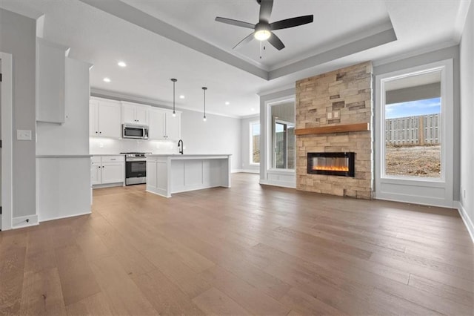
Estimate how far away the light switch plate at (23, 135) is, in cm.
261.9
